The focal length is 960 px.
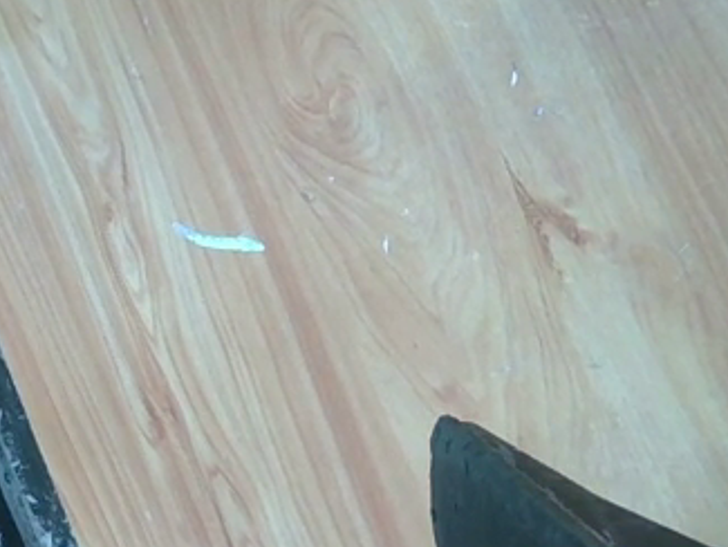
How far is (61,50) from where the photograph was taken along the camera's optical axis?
0.317 meters

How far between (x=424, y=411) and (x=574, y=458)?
0.041m

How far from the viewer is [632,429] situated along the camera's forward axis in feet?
0.818

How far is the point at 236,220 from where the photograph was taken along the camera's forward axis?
0.963 ft

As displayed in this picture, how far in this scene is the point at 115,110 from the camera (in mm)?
310

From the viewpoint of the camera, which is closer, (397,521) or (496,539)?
(496,539)

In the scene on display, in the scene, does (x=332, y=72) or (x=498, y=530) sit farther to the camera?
(x=332, y=72)

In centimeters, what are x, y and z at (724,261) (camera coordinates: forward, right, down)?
(23.7, 7.9, -0.2)

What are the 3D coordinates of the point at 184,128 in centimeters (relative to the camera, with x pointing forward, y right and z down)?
(29.9, -5.6, -4.5)

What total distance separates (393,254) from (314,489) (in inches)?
2.99

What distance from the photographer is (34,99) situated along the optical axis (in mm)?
325

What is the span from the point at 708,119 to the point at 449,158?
60 millimetres

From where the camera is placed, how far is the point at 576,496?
113mm

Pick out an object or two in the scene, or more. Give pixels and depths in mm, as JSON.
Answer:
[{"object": "wooden worktop", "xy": [570, 133], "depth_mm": 249}]

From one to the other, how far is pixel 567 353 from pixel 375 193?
0.216ft

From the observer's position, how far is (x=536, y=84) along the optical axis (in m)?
0.251

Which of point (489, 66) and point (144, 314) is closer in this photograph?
point (489, 66)

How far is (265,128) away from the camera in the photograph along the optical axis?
28.6 cm
